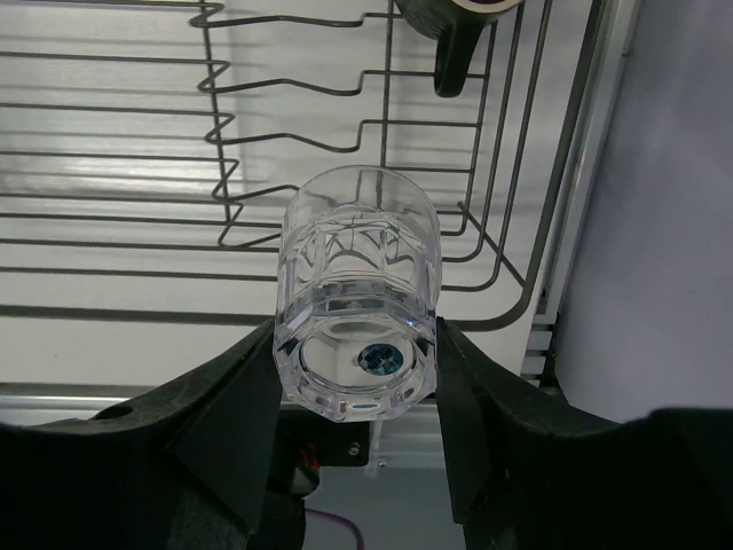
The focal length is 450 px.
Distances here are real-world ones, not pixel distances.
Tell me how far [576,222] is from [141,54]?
1.108 ft

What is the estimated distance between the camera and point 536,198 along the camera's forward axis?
33.4 centimetres

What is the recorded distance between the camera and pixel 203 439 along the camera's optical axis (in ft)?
0.26

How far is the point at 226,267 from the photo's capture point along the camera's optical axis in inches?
14.34

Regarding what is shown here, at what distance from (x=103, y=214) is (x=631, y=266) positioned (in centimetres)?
39.7

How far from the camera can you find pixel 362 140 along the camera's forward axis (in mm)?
312

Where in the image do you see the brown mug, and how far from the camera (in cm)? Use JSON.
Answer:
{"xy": [457, 23], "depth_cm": 20.5}

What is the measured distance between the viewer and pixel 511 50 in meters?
0.27

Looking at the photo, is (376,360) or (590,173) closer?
(376,360)

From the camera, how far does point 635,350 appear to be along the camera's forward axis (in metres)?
0.32

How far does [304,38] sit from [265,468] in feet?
0.85

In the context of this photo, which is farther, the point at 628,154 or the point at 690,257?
the point at 628,154

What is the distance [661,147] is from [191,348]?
0.40m

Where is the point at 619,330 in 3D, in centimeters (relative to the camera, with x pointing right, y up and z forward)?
(18.7, -4.4, 34.4)

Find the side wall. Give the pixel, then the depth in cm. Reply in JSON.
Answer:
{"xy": [664, 229], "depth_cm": 29.0}

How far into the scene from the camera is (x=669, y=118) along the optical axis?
28.4 centimetres

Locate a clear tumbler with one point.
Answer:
(356, 285)

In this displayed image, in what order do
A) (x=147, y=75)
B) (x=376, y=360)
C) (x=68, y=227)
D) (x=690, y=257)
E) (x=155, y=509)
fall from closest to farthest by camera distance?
(x=155, y=509) → (x=376, y=360) → (x=690, y=257) → (x=147, y=75) → (x=68, y=227)

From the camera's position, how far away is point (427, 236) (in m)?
0.15

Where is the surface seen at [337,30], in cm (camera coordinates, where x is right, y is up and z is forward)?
(-2.4, 15.3, 28.1)
